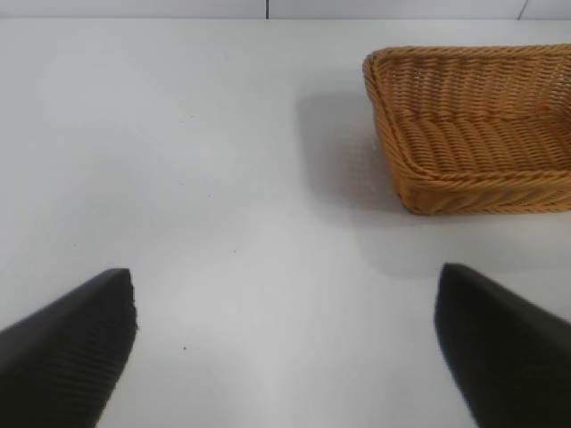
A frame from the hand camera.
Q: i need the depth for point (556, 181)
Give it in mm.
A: 382 millimeters from the camera.
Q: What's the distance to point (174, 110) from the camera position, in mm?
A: It's about 539 millimeters away.
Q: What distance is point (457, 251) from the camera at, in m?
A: Somewhere near 0.438 meters.
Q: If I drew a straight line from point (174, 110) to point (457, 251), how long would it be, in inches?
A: approx 13.6 inches
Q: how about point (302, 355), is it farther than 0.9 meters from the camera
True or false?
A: False.
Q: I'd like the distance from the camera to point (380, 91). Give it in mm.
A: Its depth is about 453 millimeters.
